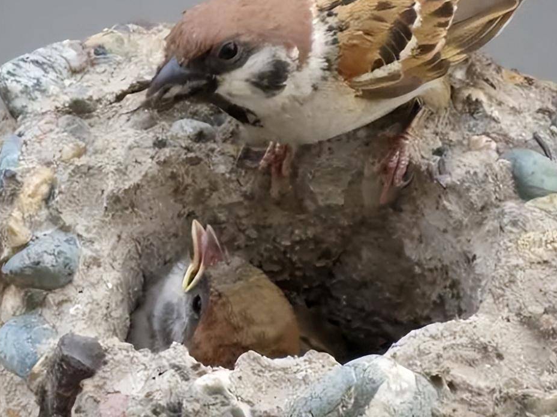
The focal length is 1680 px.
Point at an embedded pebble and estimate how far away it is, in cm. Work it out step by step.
Position in the image: (39, 77)
Edges: (3, 102), (83, 48)
Size in the image = √((83 − 3)² + (102 − 48)²) = 97 px
True size ≈ 2.2 cm
Depth = focal length × true size / size in the image = 1680 × 2.2 / 97 = 38.1 cm
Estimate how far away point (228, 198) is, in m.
0.387
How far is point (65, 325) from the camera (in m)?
0.336
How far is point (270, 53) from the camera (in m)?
0.355
